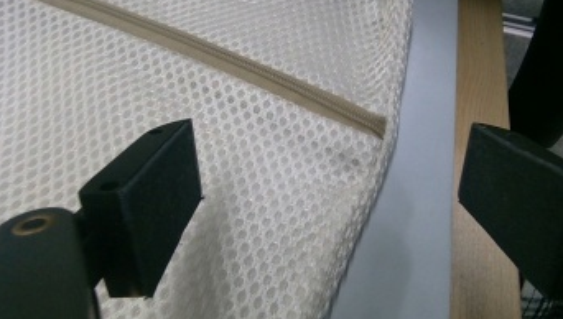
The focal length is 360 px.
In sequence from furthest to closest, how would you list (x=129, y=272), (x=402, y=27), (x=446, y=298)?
1. (x=402, y=27)
2. (x=446, y=298)
3. (x=129, y=272)

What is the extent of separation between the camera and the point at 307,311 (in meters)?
0.10

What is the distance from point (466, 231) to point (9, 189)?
157 mm

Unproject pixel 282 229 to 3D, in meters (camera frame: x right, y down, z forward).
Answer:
(0.000, 0.022, 0.115)

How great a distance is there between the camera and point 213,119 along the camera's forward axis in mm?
129

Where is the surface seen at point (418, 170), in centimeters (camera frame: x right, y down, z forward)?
(5.2, 0.4, 13.2)

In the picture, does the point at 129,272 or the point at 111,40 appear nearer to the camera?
the point at 129,272

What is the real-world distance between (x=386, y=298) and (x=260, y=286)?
0.129 ft

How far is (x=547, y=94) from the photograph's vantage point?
0.30 m

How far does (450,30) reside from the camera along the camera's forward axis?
0.17 m

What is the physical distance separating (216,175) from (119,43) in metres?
0.07

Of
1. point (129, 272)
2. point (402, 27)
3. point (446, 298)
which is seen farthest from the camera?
point (402, 27)

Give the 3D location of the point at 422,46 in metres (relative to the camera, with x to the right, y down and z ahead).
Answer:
(0.065, -0.052, 0.159)

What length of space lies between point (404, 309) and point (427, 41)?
0.12 metres

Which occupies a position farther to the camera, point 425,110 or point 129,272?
point 425,110

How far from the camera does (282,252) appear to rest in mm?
112

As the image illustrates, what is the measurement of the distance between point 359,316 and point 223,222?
5.1 centimetres

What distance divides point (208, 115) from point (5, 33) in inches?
3.46

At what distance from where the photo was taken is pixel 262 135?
0.417 ft

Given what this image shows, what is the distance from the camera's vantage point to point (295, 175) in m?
0.12

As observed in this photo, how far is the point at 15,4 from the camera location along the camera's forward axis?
15.0 centimetres

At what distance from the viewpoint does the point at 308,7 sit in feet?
0.52

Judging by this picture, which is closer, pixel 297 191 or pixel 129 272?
pixel 129 272
